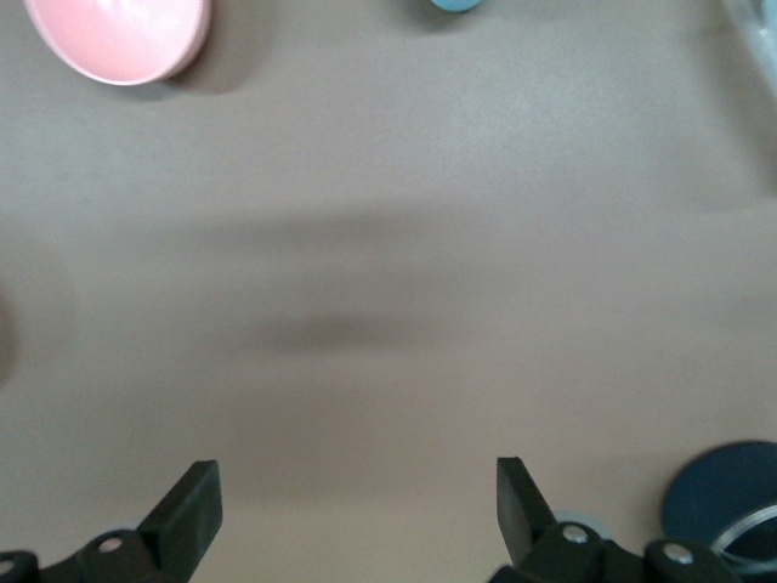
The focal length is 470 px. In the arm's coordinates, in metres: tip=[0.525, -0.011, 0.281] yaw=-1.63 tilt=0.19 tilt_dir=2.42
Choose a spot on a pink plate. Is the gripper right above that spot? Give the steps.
Pink plate: at (114, 41)
Spot straight below the gripper: (411, 279)
Error right in the image ≈ -0.250 m
Error up in the image ≈ 0.205 m
Image right, in the arm's axes = (cos(yaw), sin(yaw)) = (cos(-1.63), sin(-1.63)) = (-0.059, -0.998)
Image up, in the arm's axes = (-sin(yaw), cos(yaw)) = (0.998, -0.059)
Move = error right · image right + error up · image up = -0.250 · (-0.059, -0.998) + 0.205 · (0.998, -0.059) = (0.219, 0.237) m
New position = tip + move = (0.525, -0.011) + (0.219, 0.237) = (0.744, 0.226) m
Distance to move = √(0.219² + 0.237²) = 0.323 m
Lined up (within 0.02 m)? 0.323 ≥ 0.02, so no
